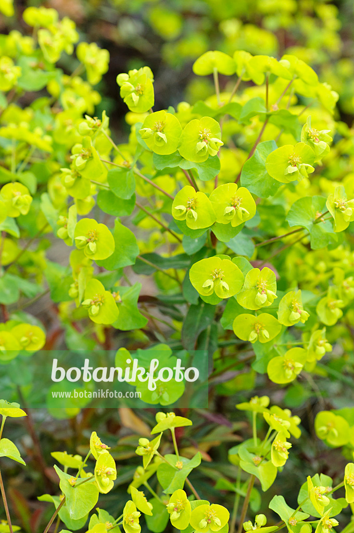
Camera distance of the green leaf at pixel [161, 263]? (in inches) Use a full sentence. The camera is separated from the green leaf at pixel [161, 263] by 10 inches.
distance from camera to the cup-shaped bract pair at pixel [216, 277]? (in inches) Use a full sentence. The cup-shaped bract pair at pixel [216, 277] sits 9 inches from the camera.
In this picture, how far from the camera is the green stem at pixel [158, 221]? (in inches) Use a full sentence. Relative to the camera, the green stem at pixel [158, 221] sits at a depth of 10 inches.
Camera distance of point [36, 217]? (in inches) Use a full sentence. From where the picture was taken, point [36, 217] is about 12 inches away.
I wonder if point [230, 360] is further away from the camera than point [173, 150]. Yes
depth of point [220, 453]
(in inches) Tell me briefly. From the lens, point [220, 453] is about 13 inches away.
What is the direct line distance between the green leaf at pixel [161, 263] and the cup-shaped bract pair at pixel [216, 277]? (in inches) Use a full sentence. The direct distance between the green leaf at pixel [161, 263] and the cup-shaped bract pair at pixel [216, 277] works out to 2 inches.
